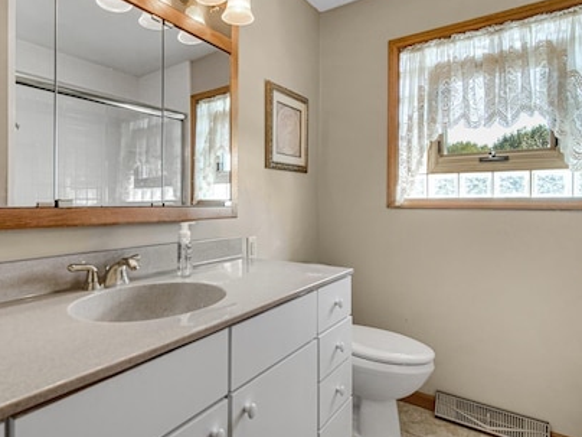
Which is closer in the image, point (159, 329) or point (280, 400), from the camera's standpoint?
point (159, 329)

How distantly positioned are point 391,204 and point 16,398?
209 cm

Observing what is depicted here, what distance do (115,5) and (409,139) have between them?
1690 millimetres

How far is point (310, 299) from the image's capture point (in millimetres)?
1267

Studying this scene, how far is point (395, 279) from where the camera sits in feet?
7.67

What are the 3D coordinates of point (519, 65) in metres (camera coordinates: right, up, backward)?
(1.08, 0.75, -2.00)

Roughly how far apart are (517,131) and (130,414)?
2.20 meters

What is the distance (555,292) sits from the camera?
1999mm

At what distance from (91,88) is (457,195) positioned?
76.0 inches

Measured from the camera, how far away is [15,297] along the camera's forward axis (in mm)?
898

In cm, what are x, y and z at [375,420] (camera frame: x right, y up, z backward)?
(38, -96, -194)

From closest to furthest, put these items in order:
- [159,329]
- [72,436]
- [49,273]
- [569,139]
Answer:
[72,436]
[159,329]
[49,273]
[569,139]

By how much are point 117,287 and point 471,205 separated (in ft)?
5.93

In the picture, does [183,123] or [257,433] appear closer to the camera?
[257,433]

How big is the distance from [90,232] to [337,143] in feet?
5.62

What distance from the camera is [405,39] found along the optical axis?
7.37ft

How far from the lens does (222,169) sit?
5.41 ft

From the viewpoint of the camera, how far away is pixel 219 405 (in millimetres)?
858

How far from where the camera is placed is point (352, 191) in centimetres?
242

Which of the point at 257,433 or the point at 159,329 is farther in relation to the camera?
the point at 257,433

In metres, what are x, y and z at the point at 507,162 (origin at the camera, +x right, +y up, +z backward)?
(1.08, 0.30, -2.13)

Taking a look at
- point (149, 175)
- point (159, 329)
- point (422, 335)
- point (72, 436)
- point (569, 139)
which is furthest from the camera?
point (422, 335)

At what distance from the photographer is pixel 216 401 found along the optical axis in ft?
2.79
